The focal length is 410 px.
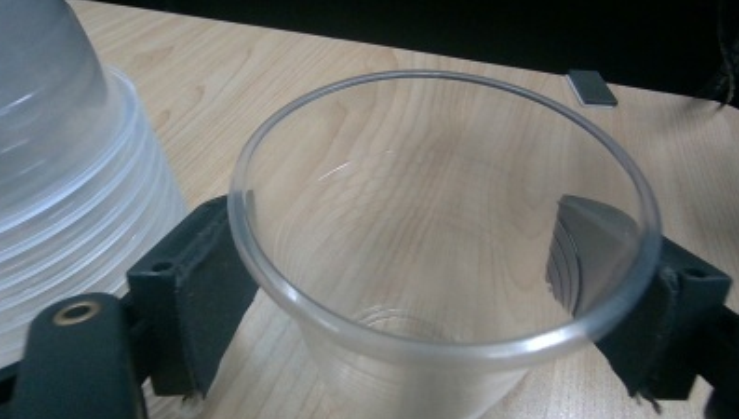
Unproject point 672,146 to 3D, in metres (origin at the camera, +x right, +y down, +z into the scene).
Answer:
(0.174, -0.036, 0.230)

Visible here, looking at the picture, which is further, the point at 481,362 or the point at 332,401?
the point at 332,401

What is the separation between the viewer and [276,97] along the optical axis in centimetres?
26.7

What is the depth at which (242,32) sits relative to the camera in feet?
1.120

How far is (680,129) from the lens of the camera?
0.242m

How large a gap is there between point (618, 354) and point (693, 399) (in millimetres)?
61

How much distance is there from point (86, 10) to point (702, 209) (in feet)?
1.653

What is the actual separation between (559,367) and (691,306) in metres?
0.084

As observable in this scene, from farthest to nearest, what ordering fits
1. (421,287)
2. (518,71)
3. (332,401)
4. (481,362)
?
(518,71) > (421,287) > (332,401) > (481,362)

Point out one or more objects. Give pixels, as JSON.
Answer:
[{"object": "single cup", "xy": [442, 252]}]

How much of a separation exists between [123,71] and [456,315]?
11.53 inches

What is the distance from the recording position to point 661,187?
20.5 cm

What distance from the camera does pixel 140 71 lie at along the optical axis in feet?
0.963

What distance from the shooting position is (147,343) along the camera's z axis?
0.066m

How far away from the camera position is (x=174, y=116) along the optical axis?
0.252 metres

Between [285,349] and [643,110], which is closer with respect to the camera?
[285,349]

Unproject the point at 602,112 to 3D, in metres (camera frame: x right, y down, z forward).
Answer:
(0.147, -0.061, 0.254)

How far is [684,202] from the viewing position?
19.8 cm
